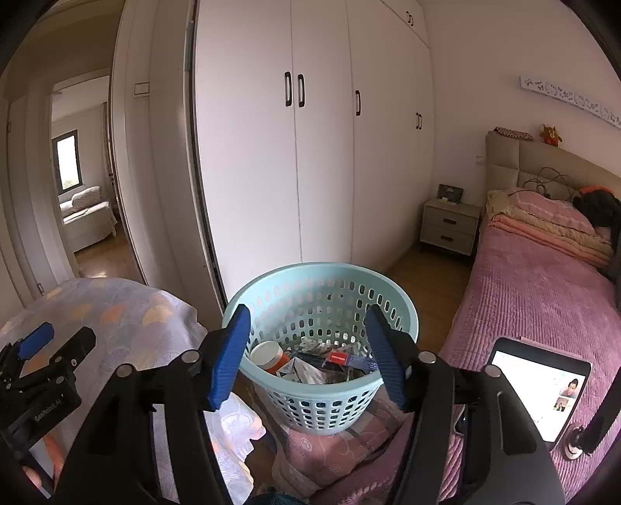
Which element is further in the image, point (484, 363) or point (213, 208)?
point (213, 208)

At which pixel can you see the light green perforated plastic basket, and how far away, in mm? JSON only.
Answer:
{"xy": [321, 404], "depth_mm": 253}

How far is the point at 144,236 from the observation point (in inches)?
37.72

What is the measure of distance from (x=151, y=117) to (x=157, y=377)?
116.5 cm

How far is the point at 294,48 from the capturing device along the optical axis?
0.598m

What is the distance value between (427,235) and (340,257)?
3.720 feet

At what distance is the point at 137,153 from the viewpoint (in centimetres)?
81.5

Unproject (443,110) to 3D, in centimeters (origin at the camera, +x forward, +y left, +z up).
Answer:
(163.3, -119.9, 127.3)

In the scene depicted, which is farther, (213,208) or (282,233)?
(282,233)

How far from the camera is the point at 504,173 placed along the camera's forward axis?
1.325m

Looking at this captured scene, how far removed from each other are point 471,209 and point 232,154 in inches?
76.76

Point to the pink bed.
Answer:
[543,303]

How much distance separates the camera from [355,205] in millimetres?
1152

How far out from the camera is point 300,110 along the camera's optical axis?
0.724 m

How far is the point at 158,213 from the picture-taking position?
98.7cm

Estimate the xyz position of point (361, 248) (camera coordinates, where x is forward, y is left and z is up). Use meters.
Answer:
(1.314, -0.285, 0.020)

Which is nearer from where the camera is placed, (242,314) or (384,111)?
(242,314)

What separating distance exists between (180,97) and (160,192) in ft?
1.904

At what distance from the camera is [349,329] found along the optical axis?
1.529 feet

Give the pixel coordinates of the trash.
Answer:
(314, 363)
